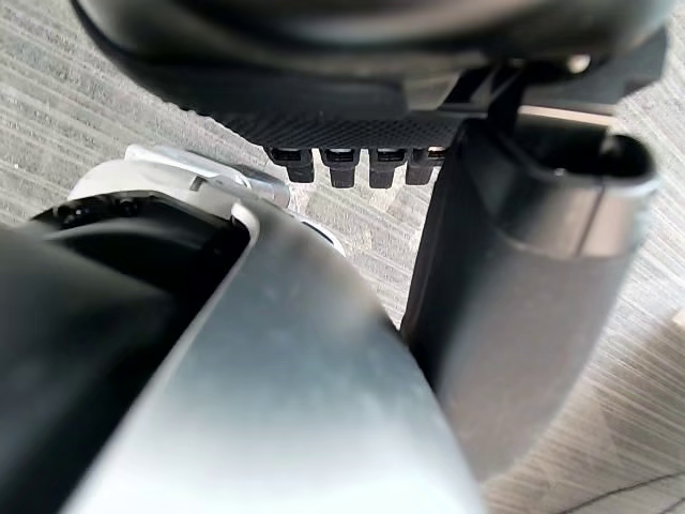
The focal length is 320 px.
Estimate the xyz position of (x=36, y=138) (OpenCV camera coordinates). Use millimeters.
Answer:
(-539, -224, 527)

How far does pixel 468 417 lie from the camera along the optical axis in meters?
0.07

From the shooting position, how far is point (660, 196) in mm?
750

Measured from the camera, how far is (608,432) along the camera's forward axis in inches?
38.55

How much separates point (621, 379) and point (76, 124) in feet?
4.64

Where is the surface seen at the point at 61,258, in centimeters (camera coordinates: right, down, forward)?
(-6.1, -0.3, 6.6)

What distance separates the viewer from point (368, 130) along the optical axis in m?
0.06

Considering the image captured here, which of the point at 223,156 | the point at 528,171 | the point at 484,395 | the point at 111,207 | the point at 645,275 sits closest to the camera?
the point at 528,171

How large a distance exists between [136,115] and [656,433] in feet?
5.41

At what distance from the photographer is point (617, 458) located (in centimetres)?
102.9

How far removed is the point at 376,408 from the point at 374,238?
62.2 centimetres

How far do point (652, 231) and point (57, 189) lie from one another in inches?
50.40

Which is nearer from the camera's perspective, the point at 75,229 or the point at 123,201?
the point at 75,229

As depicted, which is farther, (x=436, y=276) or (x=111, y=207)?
(x=111, y=207)

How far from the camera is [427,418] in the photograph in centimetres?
6.8

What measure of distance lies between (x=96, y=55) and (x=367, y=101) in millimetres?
703

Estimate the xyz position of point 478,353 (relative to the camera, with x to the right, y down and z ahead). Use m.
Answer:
(0.024, 0.016, 0.063)

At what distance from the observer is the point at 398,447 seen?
5.9 cm

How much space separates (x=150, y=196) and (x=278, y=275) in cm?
5.9

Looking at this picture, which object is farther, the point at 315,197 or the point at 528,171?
the point at 315,197

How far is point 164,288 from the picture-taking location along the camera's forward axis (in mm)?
74

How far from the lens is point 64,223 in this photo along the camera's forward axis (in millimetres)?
77

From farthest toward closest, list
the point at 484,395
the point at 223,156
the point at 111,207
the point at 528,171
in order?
the point at 223,156 → the point at 111,207 → the point at 484,395 → the point at 528,171
